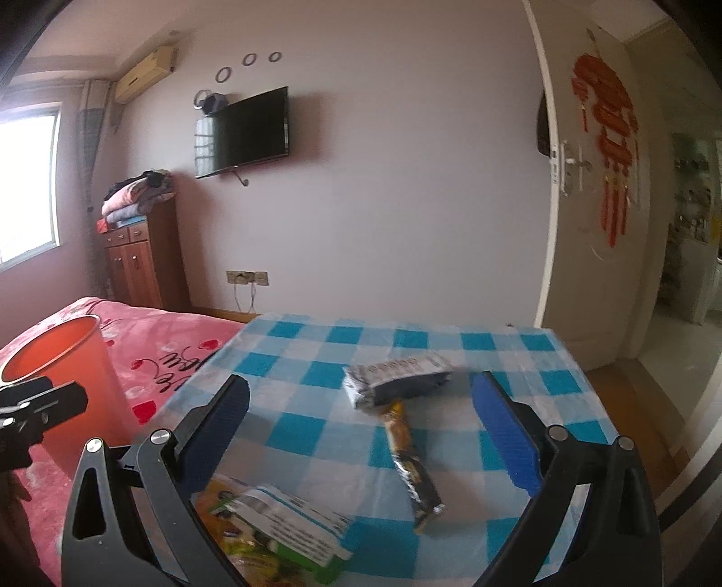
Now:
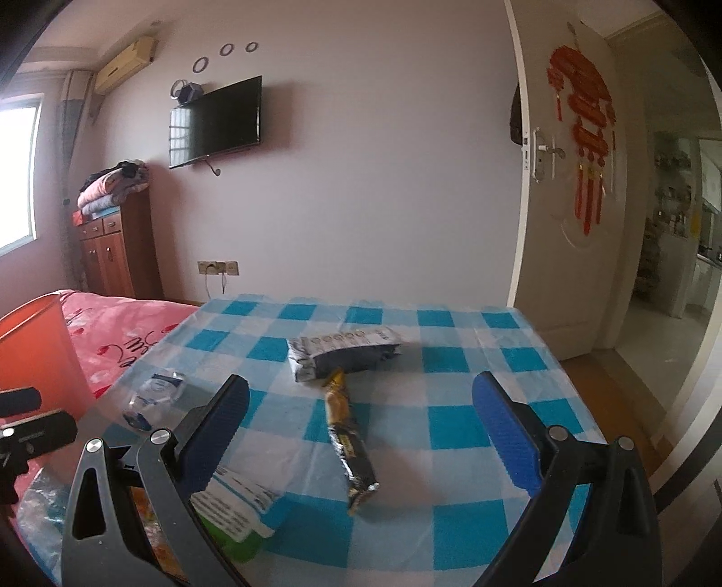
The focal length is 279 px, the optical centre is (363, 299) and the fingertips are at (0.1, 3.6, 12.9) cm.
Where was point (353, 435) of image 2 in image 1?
[416, 461]
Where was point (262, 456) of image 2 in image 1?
[329, 483]
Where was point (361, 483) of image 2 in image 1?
[428, 505]
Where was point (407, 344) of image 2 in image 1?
[455, 370]
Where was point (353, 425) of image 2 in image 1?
[414, 451]
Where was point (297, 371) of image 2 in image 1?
[357, 400]
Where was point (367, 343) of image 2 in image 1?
[422, 372]
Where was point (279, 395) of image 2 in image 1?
[339, 423]
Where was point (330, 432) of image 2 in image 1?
[395, 459]
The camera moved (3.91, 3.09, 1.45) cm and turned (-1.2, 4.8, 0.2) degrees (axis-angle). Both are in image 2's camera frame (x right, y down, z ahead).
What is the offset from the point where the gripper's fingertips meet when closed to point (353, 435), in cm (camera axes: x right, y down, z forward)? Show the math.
Same point in image 1: (416, 461)
Lens distortion: too large to triangulate
Depth by eye ~ 21.5 cm
Right of the camera ~ -0.8 cm
Down from the camera ~ 11.4 cm
From the fingertips = (right, down, depth) - fingertips = (-0.8, 11.4, 21.5) - (0.1, 3.6, 12.9) = (-0.9, 7.8, 8.6) cm
Would closing now pinch that exact spot? no
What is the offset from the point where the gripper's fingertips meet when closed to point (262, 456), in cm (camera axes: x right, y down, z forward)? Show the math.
Same point in image 1: (329, 483)
Lens distortion: too large to triangulate
Depth by eye ~ 20.2 cm
Right of the camera ~ -8.8 cm
Down from the camera ~ 13.6 cm
From the fingertips = (right, down, depth) - fingertips = (-8.8, 13.6, 20.2) - (0.1, 3.6, 12.9) = (-8.9, 10.0, 7.3) cm
Would closing now pinch that exact spot? no
